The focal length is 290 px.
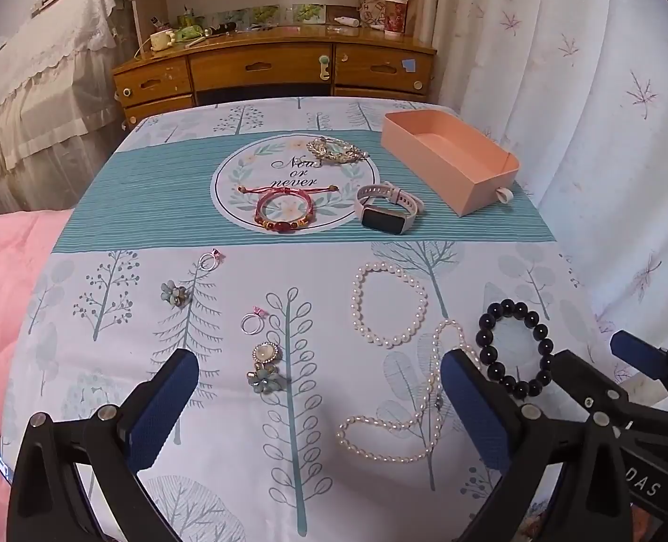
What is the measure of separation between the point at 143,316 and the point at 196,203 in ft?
0.481

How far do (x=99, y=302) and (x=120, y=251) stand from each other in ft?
0.212

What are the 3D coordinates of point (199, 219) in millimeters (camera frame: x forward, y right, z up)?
(283, -144, 54)

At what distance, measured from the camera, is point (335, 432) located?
0.574 ft

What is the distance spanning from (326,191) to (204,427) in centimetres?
26.2

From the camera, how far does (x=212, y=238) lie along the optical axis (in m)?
0.267

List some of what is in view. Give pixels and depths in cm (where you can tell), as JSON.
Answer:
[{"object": "pale curtain", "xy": [588, 108]}, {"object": "tablecloth", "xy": [328, 485], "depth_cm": 15.2}]

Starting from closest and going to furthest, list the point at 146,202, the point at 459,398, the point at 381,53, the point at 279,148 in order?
the point at 459,398 < the point at 146,202 < the point at 279,148 < the point at 381,53

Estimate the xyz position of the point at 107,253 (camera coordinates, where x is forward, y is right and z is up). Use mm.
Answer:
(249, -251, 18)

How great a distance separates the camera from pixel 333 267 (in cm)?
25.5

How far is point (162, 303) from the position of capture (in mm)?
222

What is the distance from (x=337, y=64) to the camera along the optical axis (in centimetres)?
78.0

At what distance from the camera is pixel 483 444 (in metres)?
0.069

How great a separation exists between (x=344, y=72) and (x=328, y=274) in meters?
0.868

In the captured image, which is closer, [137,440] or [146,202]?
[137,440]

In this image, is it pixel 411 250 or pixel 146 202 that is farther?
pixel 146 202

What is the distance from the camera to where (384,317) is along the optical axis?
0.229 m

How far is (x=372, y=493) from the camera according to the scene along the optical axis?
0.150m
